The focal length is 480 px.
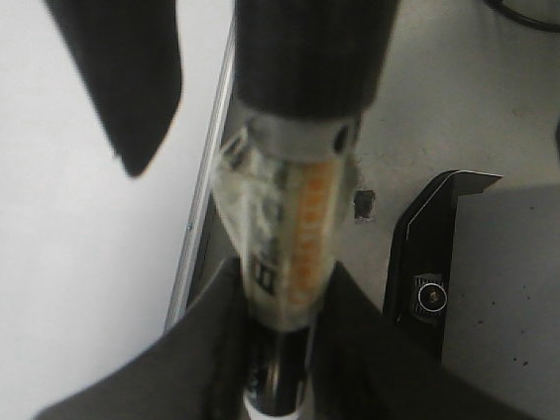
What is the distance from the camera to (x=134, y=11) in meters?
0.066

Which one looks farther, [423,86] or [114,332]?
[423,86]

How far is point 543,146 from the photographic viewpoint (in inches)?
42.95

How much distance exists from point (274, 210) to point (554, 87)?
124.3 cm

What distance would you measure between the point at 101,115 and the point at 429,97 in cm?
115.6

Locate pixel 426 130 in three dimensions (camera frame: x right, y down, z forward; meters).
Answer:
(0.341, -0.186, 1.122)

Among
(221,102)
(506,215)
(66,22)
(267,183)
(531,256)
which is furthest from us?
(506,215)

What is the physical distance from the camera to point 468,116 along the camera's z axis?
3.672 ft

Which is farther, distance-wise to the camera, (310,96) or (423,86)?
(423,86)

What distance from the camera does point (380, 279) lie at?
1.067 meters

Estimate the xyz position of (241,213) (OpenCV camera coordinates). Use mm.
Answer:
(-8, 1, 95)

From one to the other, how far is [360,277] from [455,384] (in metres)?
1.019

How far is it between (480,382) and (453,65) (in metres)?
0.747

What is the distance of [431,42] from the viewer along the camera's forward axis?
3.820 ft

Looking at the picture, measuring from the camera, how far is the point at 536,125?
1.101 m

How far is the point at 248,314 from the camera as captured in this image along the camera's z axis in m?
0.107

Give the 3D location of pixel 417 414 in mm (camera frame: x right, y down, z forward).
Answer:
(17, 26, 63)

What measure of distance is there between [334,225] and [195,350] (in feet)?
0.111

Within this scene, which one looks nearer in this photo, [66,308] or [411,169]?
[66,308]

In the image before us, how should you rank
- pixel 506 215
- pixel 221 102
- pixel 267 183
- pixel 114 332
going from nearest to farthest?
pixel 267 183, pixel 114 332, pixel 221 102, pixel 506 215

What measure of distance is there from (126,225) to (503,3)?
1.147 m

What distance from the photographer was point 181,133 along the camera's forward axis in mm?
418

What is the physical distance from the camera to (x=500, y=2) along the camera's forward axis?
3.804ft
